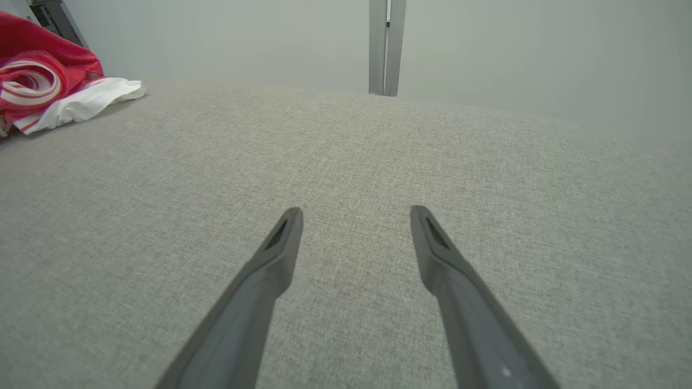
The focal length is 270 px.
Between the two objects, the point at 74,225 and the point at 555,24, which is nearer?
the point at 74,225

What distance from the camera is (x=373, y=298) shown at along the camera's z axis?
0.448 ft

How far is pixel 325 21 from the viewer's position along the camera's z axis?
602 millimetres

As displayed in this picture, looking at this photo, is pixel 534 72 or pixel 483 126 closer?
pixel 483 126

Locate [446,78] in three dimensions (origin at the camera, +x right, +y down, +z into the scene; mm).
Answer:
(227, -263, 599)

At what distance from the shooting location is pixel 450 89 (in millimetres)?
613

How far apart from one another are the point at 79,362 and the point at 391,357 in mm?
152

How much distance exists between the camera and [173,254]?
0.161 m

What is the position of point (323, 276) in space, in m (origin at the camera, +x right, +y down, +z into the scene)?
(-0.012, 0.045, 0.146)

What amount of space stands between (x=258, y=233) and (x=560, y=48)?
64.8cm

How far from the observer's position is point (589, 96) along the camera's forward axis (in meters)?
0.529

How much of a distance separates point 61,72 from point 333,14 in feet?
1.630

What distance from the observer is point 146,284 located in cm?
14.8

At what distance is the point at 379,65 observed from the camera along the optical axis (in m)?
0.629

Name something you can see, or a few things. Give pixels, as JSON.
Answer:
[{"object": "garment", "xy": [48, 86]}]

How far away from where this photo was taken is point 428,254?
84 mm

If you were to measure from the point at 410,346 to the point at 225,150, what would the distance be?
0.214 metres

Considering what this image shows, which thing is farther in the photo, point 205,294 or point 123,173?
point 123,173
